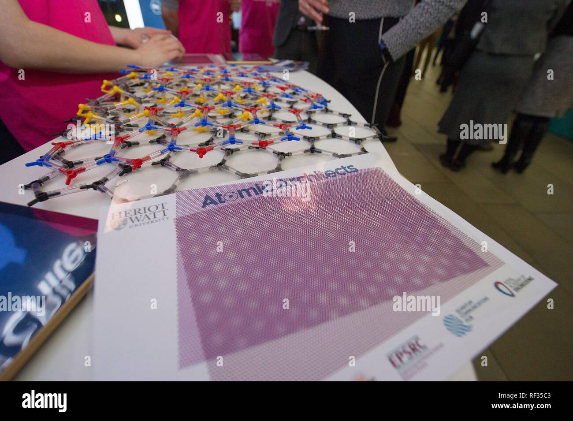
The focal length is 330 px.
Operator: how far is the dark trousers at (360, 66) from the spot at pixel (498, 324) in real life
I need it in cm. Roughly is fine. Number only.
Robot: 168
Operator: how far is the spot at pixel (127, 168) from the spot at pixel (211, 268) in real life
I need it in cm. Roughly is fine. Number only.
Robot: 51
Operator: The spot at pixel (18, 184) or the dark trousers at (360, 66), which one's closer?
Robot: spot at pixel (18, 184)
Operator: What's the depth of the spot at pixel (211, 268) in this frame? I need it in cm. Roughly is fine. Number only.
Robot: 86
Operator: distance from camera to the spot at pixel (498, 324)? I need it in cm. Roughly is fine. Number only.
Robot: 78
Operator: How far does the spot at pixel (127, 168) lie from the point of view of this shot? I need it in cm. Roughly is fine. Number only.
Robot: 111
